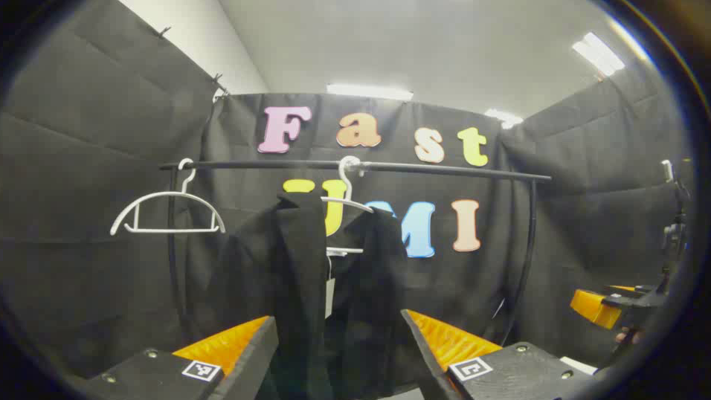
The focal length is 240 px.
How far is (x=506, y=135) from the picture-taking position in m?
1.04

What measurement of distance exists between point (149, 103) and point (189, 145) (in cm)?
43.3

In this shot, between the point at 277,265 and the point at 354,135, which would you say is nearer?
the point at 277,265

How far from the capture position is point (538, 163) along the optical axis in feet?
3.18

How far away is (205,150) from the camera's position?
128.7cm

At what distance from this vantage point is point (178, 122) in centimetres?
105.2

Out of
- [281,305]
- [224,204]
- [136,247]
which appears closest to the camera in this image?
[281,305]

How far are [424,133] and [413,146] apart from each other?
124 mm

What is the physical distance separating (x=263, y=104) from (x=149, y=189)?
97.9 centimetres

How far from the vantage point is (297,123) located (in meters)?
1.38

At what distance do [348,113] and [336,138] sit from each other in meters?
0.22

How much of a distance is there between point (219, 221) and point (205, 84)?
1349 millimetres

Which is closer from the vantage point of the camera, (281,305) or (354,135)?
(281,305)

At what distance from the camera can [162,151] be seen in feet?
3.10

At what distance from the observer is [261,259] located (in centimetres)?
33.1

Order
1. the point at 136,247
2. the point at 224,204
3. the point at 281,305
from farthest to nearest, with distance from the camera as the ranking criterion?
the point at 224,204, the point at 136,247, the point at 281,305

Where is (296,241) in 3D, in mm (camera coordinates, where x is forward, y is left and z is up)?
(335, 86, -69)

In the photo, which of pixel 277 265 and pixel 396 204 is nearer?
pixel 277 265

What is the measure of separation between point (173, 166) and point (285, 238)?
467mm

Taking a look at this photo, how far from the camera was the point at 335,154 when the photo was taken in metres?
1.35

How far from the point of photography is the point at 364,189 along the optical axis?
1.24 m

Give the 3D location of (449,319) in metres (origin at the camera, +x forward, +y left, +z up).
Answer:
(0.931, -0.457, -0.634)

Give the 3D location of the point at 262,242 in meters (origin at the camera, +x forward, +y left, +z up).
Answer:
(0.336, 0.141, -0.074)
